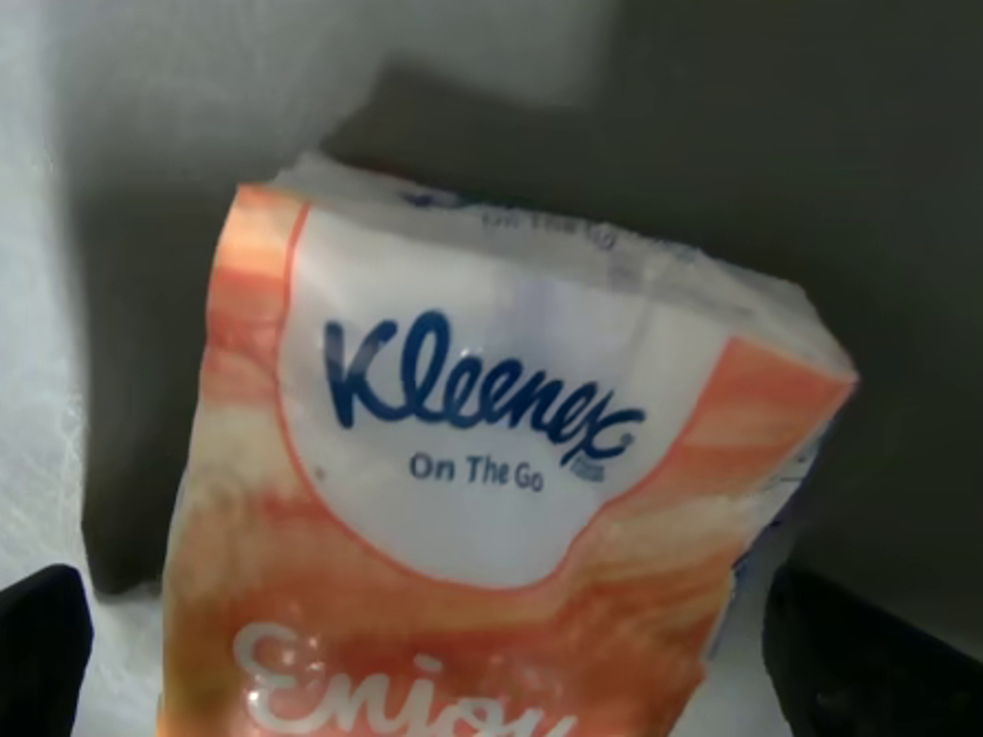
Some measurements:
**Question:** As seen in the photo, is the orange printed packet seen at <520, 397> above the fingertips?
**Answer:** yes

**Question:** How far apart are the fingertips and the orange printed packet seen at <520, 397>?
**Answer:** 4.5 cm

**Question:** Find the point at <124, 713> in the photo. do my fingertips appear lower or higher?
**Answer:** higher

